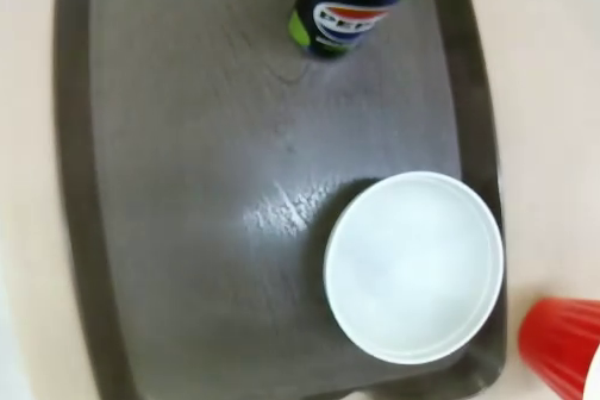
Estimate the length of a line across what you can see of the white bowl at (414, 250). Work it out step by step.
Physical size ≈ 11.3 cm
Opposite edges: (413, 172), (413, 363)
Apparent size = 363 − 172 = 191 px
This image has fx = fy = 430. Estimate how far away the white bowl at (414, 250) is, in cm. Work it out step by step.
Distance = focal length × physical size ÷ apparent size = 430 × 11.3 ÷ 191 = 25.4 cm
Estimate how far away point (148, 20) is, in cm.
23.9
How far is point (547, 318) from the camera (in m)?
0.287
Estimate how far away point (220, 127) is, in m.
0.257
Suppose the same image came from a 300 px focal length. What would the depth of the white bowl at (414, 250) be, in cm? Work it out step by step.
Distance = focal length × physical size ÷ apparent size = 300 × 11.3 ÷ 191 = 17.7 cm
